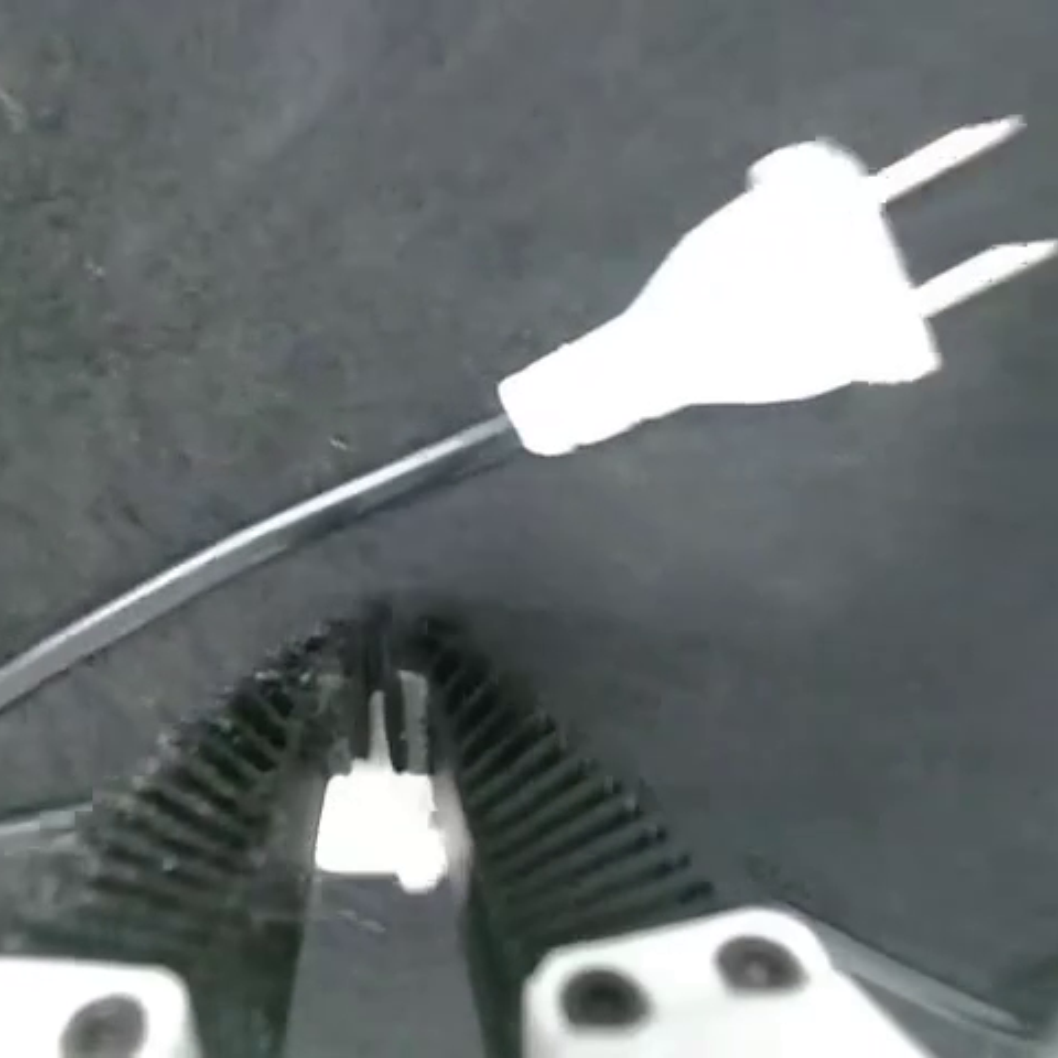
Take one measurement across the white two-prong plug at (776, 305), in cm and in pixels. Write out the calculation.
True size ~ 2.6 cm
Endpoints: (749, 175), (796, 399)
Size in the image = sqrt((796 - 749)**2 + (399 - 175)**2) = 229 px
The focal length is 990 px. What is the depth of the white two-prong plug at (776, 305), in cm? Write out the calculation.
Distance = focal length * true size / size in the image = 990 * 2.6 / 229 = 11.2 cm
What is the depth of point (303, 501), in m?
0.127
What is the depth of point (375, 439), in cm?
12.3
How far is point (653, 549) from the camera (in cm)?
12.7
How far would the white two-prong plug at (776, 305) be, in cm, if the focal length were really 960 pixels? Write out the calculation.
Distance = focal length * true size / size in the image = 960 * 2.6 / 229 = 10.9 cm
